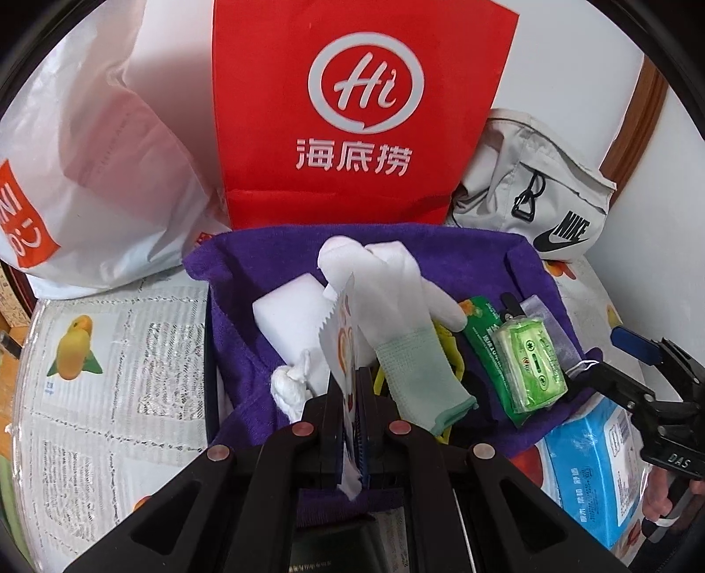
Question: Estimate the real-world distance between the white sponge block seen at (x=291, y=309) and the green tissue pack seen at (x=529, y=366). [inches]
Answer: 7.6 in

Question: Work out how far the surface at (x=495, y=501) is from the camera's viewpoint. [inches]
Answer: 1.8 in

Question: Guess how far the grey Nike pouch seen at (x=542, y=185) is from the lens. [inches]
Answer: 9.3 in

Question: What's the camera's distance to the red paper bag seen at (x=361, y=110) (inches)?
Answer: 6.5 in

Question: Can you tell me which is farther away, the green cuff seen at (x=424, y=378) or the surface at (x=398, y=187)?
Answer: the surface at (x=398, y=187)

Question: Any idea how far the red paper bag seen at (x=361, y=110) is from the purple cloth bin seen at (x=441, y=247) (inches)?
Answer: 6.1 in

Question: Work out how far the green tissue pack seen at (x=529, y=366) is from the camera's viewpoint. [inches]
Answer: 7.2 in

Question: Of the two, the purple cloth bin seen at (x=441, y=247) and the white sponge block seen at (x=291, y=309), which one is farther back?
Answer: the purple cloth bin

